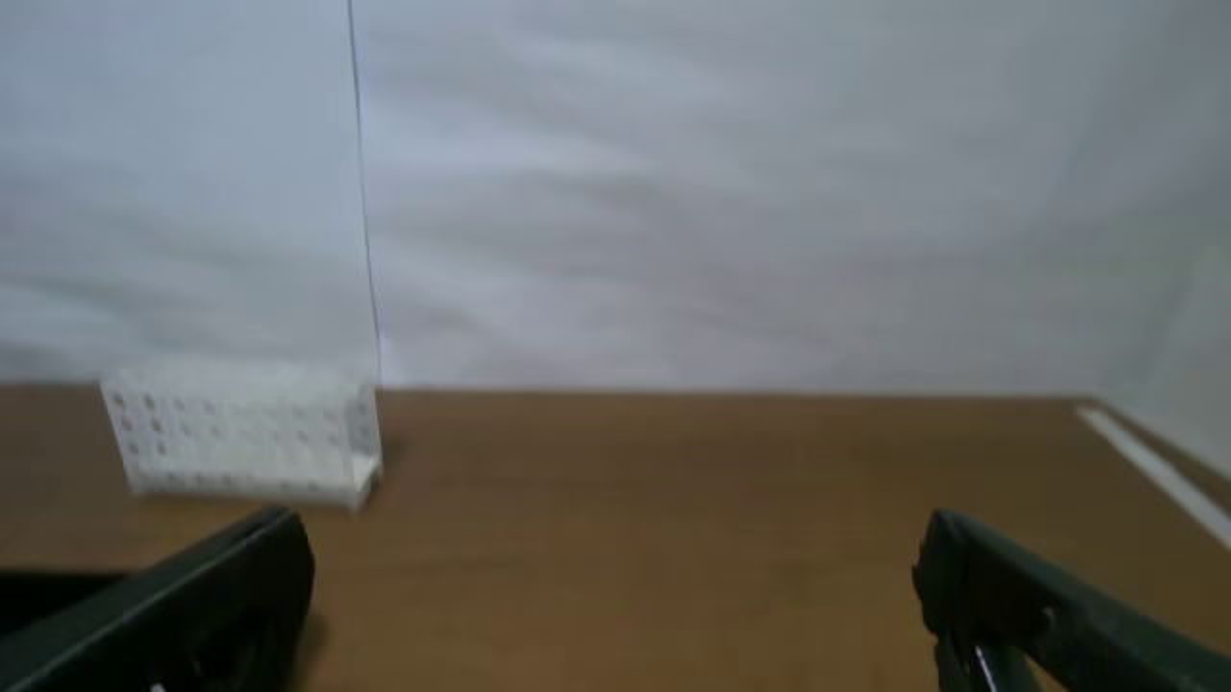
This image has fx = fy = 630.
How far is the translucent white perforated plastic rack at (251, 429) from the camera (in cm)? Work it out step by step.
Real size ≈ 10.2 cm
Edge pixels: (236, 494), (245, 361)
Size in pixels = sqrt((245 - 236)^2 + (494 - 361)^2) = 133 px
Distance = focal length * real size / size in pixels = 630 * 10.2 / 133 = 48.3 cm
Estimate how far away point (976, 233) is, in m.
0.63
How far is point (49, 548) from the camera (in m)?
0.42
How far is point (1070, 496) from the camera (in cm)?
52.3
